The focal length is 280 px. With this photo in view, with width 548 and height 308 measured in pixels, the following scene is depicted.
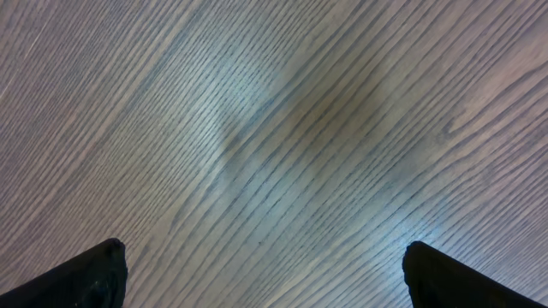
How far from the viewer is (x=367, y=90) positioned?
21.4 cm

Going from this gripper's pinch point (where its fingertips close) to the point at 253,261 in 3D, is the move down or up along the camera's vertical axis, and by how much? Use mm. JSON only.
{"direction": "down", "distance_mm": 62}

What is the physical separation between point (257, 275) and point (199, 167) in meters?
0.112

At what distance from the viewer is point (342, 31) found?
206 mm

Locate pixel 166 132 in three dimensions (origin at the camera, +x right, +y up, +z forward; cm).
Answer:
(-8.6, 1.7, 22.8)

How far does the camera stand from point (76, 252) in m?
0.257

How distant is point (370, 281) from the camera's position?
9.72 inches

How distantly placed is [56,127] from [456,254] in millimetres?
359

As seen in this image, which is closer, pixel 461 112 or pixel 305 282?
pixel 461 112

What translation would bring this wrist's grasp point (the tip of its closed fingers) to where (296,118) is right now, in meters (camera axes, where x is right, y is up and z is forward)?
(0.020, 0.062, 0.126)

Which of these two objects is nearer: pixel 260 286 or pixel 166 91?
pixel 166 91

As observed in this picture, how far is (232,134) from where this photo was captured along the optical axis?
226mm

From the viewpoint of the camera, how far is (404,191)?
0.228 metres

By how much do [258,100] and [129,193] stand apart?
139mm

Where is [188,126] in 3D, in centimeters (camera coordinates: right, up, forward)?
(-6.7, 2.2, 22.6)

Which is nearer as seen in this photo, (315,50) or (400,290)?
(315,50)

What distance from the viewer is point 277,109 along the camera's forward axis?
220mm

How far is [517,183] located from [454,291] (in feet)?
0.703

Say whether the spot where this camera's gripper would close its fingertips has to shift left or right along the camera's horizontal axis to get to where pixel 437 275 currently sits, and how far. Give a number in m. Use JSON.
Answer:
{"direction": "right", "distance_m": 0.047}

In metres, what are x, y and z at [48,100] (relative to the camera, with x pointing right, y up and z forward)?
(-0.185, 0.044, 0.228)

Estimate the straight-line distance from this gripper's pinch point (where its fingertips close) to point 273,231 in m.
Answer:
0.150

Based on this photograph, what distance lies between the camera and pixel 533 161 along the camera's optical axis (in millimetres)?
218

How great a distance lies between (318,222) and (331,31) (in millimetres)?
154

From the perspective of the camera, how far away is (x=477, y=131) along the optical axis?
0.709ft
